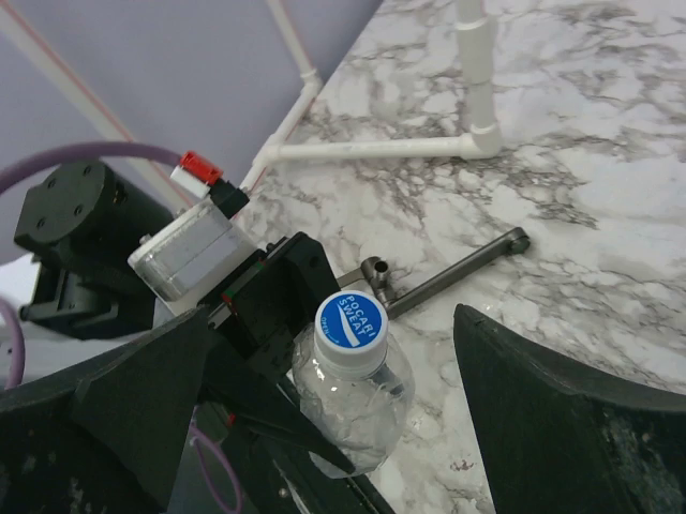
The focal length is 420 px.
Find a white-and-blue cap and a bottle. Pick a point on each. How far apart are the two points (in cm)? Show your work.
White-and-blue cap: at (351, 321), depth ≈ 16.7 cm
Bottle: at (354, 380), depth ≈ 18.1 cm
Offset in the image plane ≈ 2.8 cm
Depth offset = 18.1 − 16.7 = 1.4 cm
Total distance = √(offset in the image plane² + depth offset²) = √(2.8² + 1.4²) = 3.1 cm
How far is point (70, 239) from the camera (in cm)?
21.8
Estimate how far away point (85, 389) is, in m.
0.079
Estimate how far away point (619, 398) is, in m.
0.067
